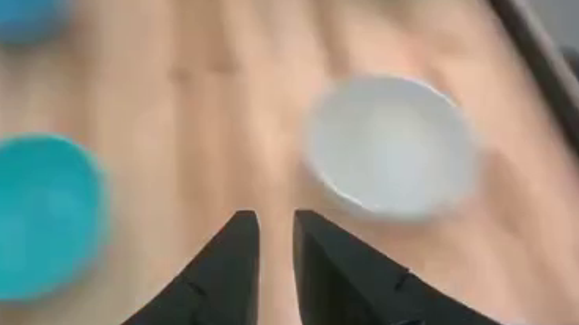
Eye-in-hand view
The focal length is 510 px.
Q: Please say distance from gripper finger tip until the bright turquoise bowl at (x=14, y=226). (Unit: cm) Tell me briefly.
A: Straight-line range from the fingertips to the bright turquoise bowl at (x=14, y=226): 41.6 cm.
